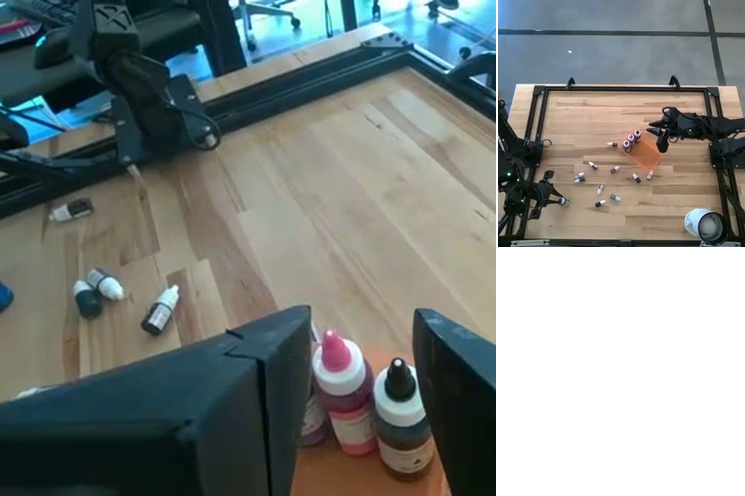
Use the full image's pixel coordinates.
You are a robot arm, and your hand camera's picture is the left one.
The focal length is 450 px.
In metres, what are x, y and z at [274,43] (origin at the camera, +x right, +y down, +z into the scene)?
(0.185, -1.351, 2.957)

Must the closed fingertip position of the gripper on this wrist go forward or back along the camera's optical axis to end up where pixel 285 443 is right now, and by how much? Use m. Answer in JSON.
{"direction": "back", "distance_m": 0.031}

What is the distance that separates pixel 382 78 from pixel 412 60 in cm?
5.4

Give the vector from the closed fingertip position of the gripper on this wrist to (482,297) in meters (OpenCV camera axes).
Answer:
(0.161, 0.021, 0.231)

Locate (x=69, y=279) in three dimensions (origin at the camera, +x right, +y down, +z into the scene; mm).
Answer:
(-183, 33, 506)

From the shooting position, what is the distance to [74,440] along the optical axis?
3.8 cm

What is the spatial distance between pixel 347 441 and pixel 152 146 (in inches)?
18.26

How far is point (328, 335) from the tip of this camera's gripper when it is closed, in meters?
0.126

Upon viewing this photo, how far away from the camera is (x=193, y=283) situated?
44.8cm

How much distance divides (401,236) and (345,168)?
13.0 cm

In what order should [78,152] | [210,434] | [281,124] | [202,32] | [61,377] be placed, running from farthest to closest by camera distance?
[202,32], [78,152], [281,124], [61,377], [210,434]

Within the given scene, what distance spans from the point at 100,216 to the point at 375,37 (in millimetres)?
493

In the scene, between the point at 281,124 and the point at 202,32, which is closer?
the point at 281,124

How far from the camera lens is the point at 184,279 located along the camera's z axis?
457 millimetres

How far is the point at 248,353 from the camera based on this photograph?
0.072 meters

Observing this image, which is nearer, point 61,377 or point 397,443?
point 397,443

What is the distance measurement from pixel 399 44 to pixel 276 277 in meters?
0.450

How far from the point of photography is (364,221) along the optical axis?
1.435 feet

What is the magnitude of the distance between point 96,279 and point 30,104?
488 millimetres

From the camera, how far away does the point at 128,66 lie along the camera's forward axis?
54.2 cm

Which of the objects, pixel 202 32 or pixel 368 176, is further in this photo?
pixel 202 32

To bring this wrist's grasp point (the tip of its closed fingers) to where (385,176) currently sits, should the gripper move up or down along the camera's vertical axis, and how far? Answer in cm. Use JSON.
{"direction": "up", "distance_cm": 9.7}

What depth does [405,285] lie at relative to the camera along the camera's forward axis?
368mm

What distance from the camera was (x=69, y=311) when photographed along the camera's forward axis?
470 millimetres

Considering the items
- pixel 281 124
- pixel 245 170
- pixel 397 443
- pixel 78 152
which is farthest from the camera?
pixel 78 152

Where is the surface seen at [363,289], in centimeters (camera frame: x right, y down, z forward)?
(10.1, 3.7, 38.0)

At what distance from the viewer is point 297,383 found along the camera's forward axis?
3.28 inches
